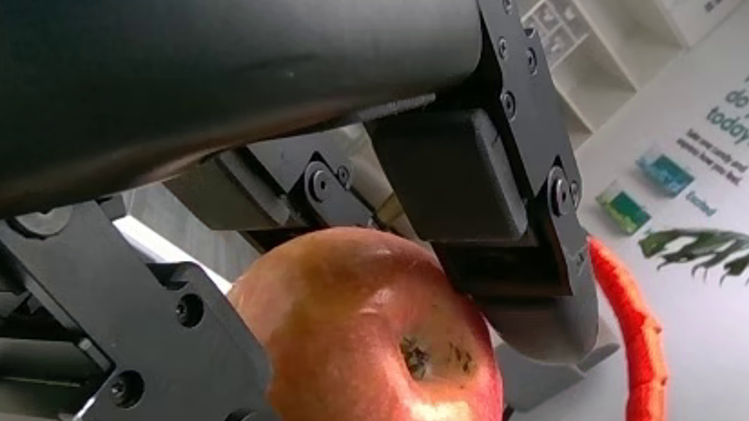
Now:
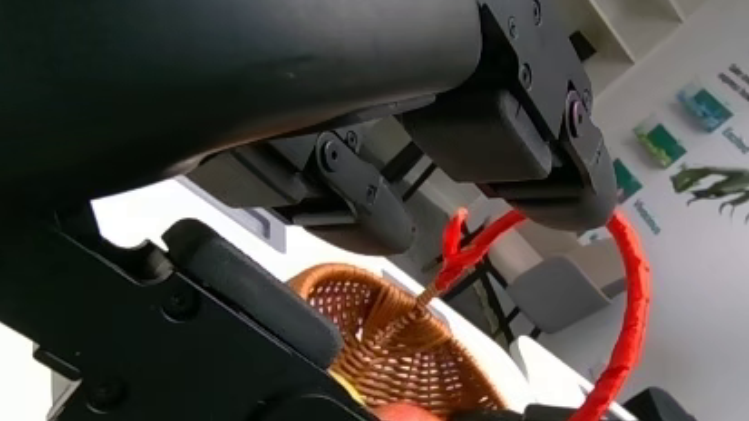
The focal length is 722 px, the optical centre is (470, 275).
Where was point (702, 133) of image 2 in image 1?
[665, 198]
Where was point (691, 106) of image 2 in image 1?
[652, 172]
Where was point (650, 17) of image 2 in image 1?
[605, 88]
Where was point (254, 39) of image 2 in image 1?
on the gripper
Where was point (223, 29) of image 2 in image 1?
on the gripper
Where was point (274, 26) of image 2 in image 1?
on the gripper
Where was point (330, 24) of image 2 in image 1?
on the gripper
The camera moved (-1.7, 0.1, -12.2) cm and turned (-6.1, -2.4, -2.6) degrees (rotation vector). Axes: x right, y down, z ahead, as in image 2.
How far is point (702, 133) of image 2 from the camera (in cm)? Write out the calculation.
Match in image 1: (665, 198)
Lens distortion: small
Without the rotation = (665, 198) rotated by (6.1, 2.4, 2.6) degrees = (707, 128)
Disparity in x = 707 - 702 = 5 px, too small to triangulate
Depth by eye ≈ 358.6 cm
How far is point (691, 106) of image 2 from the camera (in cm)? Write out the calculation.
Match in image 1: (652, 172)
Lens distortion: small
Without the rotation = (652, 172) rotated by (6.1, 2.4, 2.6) degrees = (695, 100)
Disparity in y = 100 - 106 = -6 px, too small to triangulate
Depth by eye ≈ 370.5 cm
